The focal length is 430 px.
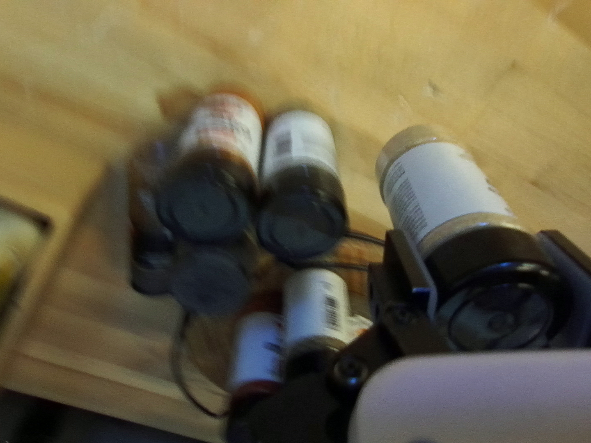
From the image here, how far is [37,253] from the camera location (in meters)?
0.270

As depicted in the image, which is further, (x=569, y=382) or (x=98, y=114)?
(x=98, y=114)

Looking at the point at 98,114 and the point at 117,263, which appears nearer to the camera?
the point at 98,114

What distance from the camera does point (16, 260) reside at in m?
0.256

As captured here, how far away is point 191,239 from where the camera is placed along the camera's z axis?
0.202 metres

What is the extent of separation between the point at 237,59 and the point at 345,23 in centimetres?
6.6

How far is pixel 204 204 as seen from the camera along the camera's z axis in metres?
0.190

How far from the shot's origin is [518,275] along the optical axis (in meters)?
0.123

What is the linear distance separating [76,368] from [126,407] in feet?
0.267

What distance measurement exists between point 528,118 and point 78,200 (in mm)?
289

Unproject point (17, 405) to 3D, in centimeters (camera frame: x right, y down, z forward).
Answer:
(-39.0, 25.9, 60.0)

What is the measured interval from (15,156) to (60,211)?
1.88 inches

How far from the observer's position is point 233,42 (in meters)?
0.252

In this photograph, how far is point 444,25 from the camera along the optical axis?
24.9cm

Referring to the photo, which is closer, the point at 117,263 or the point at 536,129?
the point at 536,129

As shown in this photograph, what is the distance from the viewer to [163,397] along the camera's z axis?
0.474 m

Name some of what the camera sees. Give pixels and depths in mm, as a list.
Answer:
- white-labelled spice jar [444,192]: 156 mm

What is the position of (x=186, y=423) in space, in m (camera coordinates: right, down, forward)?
(-0.130, 0.242, 0.509)
